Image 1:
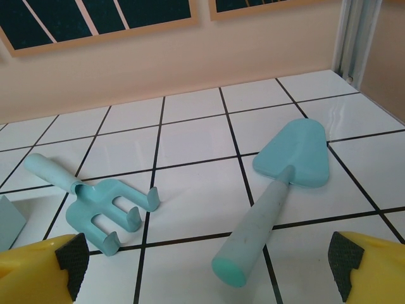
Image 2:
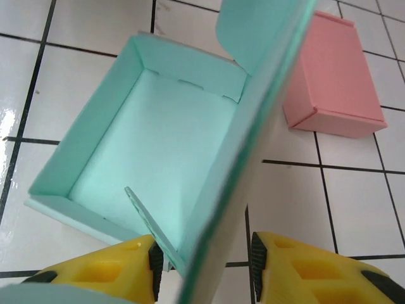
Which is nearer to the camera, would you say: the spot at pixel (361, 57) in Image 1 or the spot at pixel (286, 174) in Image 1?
spot at pixel (286, 174) in Image 1

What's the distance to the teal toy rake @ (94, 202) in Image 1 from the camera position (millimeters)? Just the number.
253

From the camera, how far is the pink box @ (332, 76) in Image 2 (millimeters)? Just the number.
280

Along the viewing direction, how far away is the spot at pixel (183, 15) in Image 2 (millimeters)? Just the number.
301

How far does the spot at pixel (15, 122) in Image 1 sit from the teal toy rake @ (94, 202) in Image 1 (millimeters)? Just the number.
377

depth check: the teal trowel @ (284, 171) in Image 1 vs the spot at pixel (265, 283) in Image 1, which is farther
teal trowel @ (284, 171) in Image 1

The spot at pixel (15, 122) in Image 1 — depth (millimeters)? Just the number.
495

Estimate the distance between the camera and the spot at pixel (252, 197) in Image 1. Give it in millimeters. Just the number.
237

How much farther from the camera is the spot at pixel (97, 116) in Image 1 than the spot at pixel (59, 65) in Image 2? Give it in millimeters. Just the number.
193

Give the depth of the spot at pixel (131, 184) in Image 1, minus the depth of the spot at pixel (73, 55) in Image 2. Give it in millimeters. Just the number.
38

